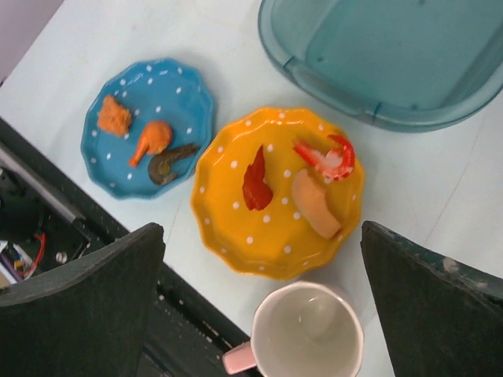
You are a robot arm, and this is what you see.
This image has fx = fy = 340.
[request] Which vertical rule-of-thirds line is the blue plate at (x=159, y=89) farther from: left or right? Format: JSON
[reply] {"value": "right"}
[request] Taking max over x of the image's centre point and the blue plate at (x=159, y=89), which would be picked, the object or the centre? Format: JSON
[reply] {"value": "the centre"}
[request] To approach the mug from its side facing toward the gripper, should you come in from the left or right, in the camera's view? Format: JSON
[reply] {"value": "left"}
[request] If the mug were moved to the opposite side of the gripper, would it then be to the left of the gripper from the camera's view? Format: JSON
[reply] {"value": "yes"}
